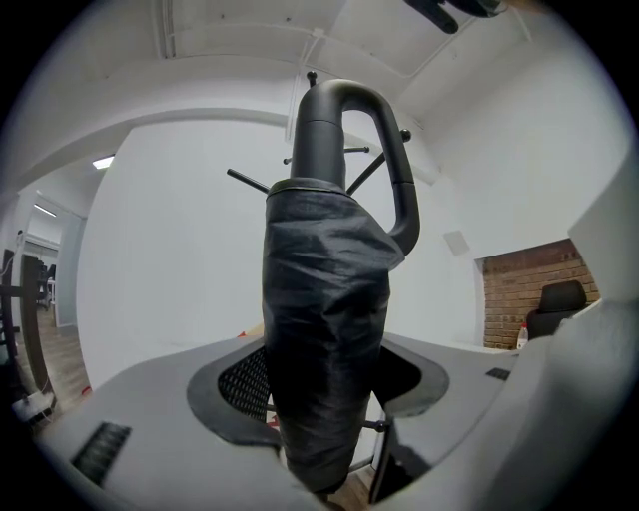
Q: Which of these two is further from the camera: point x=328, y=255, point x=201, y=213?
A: point x=201, y=213
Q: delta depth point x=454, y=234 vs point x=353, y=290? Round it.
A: 93 centimeters
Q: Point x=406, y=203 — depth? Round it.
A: 9 centimeters
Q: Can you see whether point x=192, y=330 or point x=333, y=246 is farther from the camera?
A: point x=192, y=330
